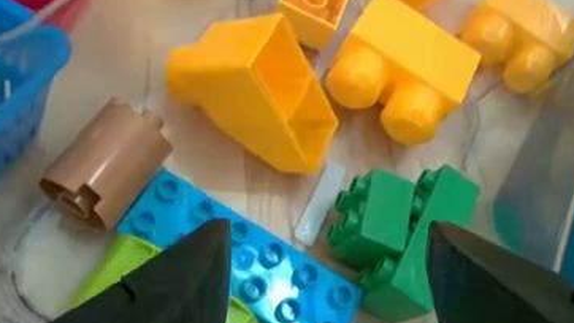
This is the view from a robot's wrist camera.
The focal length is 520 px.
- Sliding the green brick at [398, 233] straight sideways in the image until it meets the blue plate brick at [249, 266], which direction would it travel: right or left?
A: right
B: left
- B
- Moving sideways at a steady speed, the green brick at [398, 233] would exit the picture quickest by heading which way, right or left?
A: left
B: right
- B
